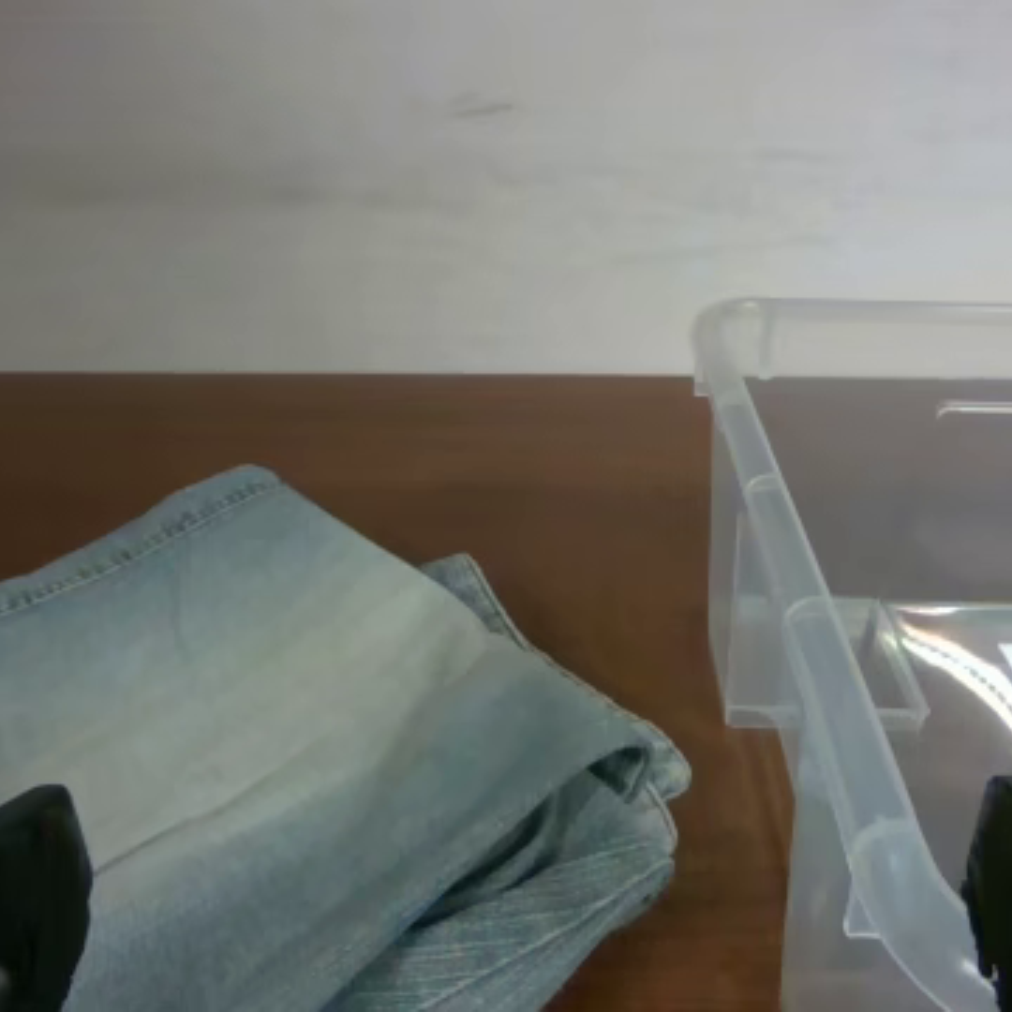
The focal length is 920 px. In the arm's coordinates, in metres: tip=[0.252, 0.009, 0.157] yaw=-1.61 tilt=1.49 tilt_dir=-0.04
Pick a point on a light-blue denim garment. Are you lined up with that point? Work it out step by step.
Light-blue denim garment: pixel (380, 833)
Spot straight below the gripper: below the image
Offset right in the image ≈ -0.041 m
Offset up in the image ≈ 0.101 m
Image right, in the arm's axes = (cos(yaw), sin(yaw)) = (cos(-1.61), sin(-1.61)) = (-0.039, -0.999)
Image up, in the arm's axes = (-sin(yaw), cos(yaw)) = (0.999, -0.039)
Move = offset right × image right + offset up × image up = -0.041 × (-0.039, -0.999) + 0.101 × (0.999, -0.039) = (0.102, 0.037) m
New position = tip + move = (0.252, 0.009) + (0.102, 0.037) = (0.354, 0.046) m
Length of the move = √(0.102² + 0.037²) = 0.109 m
Lined up (within 0.02 m)? 0.109 ≥ 0.02, so no
